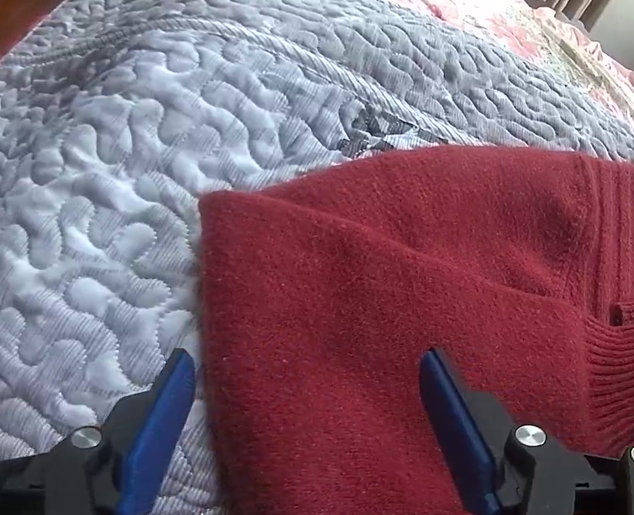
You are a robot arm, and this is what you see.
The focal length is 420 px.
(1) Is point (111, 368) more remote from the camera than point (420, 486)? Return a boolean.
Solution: True
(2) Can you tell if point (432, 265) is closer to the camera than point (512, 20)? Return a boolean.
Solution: True
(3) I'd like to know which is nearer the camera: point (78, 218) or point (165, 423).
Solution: point (165, 423)
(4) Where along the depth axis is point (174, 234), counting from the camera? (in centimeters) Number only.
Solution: 18.0
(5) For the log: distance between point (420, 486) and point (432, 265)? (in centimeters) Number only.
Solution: 9.5
